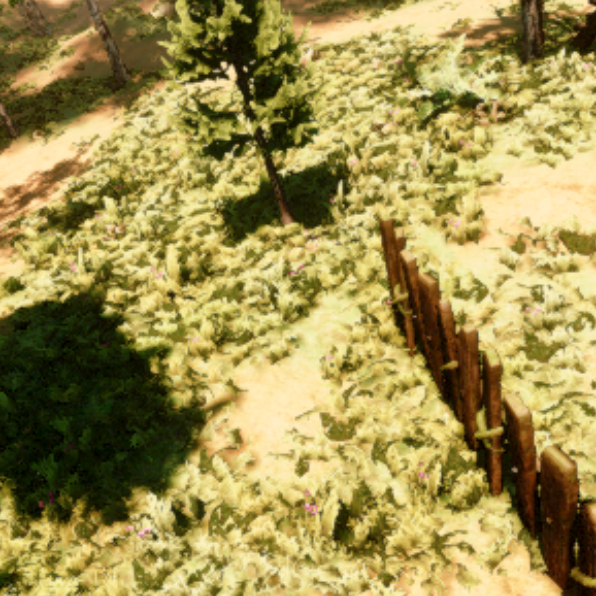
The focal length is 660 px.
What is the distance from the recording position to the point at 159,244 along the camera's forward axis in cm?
909

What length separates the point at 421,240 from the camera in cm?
769

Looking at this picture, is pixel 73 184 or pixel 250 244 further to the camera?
pixel 73 184

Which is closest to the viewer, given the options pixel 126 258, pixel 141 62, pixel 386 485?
pixel 386 485

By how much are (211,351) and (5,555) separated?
2740 mm

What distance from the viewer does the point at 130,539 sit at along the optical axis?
4.92 meters

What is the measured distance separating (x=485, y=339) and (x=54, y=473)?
13.7 ft

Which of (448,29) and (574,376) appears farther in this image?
(448,29)

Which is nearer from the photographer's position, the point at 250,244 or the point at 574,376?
the point at 574,376

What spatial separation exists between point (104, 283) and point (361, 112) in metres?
5.37

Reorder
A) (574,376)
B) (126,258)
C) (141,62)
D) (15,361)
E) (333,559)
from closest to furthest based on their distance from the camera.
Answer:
(333,559) → (574,376) → (15,361) → (126,258) → (141,62)

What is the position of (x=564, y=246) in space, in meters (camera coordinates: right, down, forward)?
(2.81, -0.50, 7.16)

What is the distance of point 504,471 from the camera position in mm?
5243

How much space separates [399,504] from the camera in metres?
5.22

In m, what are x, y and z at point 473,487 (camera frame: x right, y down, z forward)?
(1.36, 1.50, 5.04)

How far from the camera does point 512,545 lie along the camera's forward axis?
4.61 m

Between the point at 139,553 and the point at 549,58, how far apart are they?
979 centimetres

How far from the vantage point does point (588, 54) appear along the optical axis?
10642 mm

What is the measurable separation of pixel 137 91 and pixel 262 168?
8.88m

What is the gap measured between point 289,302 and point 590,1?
688 cm

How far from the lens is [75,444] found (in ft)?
19.0

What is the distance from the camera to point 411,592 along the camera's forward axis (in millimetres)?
4559

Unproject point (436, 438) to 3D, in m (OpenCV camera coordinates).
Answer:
(1.19, 1.24, 5.64)
